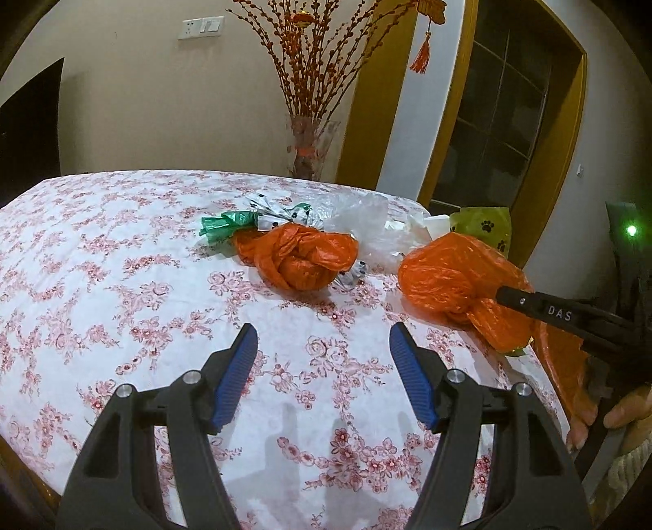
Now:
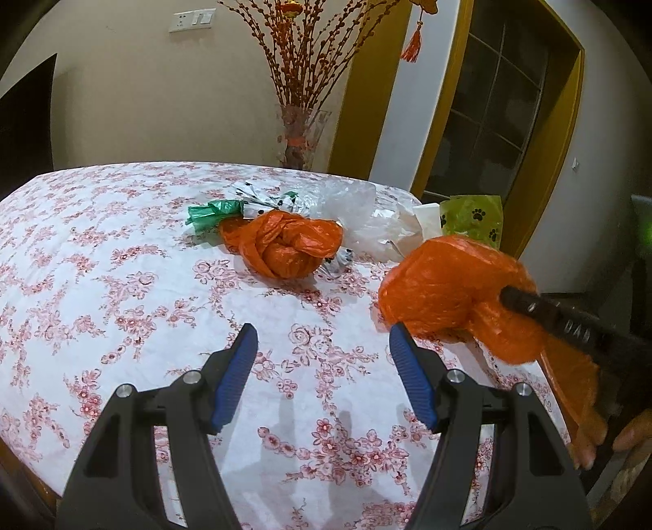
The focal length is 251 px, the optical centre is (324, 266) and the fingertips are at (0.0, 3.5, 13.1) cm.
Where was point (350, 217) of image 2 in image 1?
[363, 230]
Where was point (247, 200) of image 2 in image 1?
[261, 212]
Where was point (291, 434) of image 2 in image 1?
[311, 444]
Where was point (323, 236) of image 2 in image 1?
[339, 250]
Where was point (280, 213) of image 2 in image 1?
[295, 226]
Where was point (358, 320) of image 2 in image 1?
[373, 331]
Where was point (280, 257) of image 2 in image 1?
[296, 270]
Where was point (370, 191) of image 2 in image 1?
[382, 204]
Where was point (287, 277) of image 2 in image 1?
[303, 289]
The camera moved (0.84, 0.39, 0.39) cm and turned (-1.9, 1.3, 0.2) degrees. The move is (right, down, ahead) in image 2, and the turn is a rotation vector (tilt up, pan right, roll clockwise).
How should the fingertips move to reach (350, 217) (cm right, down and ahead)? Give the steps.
In image 1: (363, 230)
Lens distortion: small
Corrected for the turn = (363, 230) rotated by (1.9, -1.3, -0.2) degrees = (357, 221)
Shift in x = 357 - 350 = 7 px, too small to triangulate
Depth by eye: about 26.9 cm
Right of the camera = (x - centre x) * depth / focal length = (350 - 324) * 26.9 / 251 = 2.8 cm
Down from the camera = (y - centre y) * depth / focal length = (217 - 266) * 26.9 / 251 = -5.3 cm
Offset = (right, down, depth) - fingertips = (2.8, -5.3, 26.9) - (0.0, 3.5, 13.1) = (2.8, -8.8, 13.8) cm
Between the fingers? no
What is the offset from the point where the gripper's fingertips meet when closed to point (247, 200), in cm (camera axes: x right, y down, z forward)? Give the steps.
In image 1: (261, 212)
Lens distortion: small
Corrected for the turn = (261, 212) rotated by (1.9, -1.3, -0.2) degrees = (254, 203)
Shift in x = 254 - 247 = 7 px, too small to triangulate
Depth by eye: about 25.2 cm
Right of the camera: about -8.2 cm
Down from the camera: about -7.0 cm
Offset = (right, down, depth) - fingertips = (-8.2, -7.0, 25.2) - (0.0, 3.5, 13.1) = (-8.2, -10.5, 12.1) cm
Between the fingers? no
